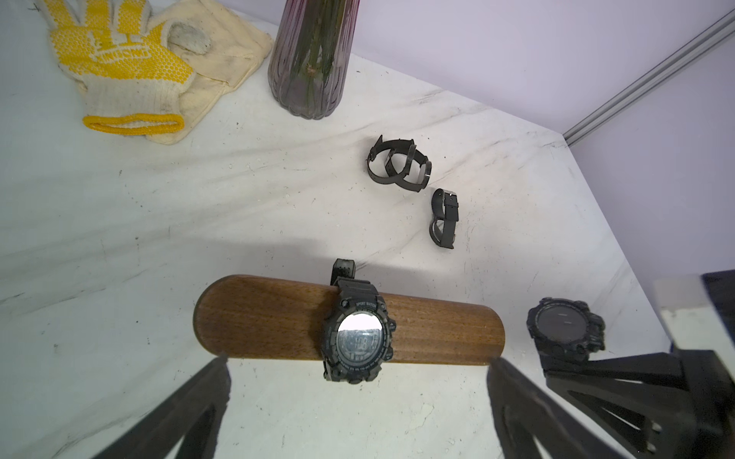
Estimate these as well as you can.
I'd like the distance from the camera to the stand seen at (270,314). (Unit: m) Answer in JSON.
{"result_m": 0.170}
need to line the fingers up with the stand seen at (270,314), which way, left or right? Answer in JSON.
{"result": "left"}
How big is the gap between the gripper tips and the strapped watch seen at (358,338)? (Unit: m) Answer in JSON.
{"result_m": 0.080}
